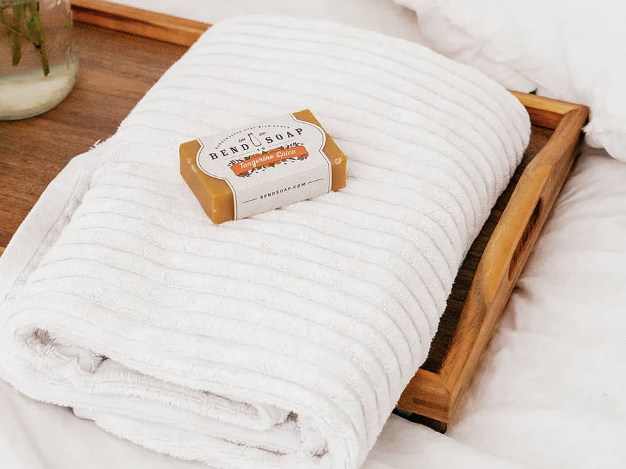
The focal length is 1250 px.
max dimension of the goat milk soap seen at (261, 167): 3.1 in.
depth at the goat milk soap seen at (261, 167): 24.8 in.
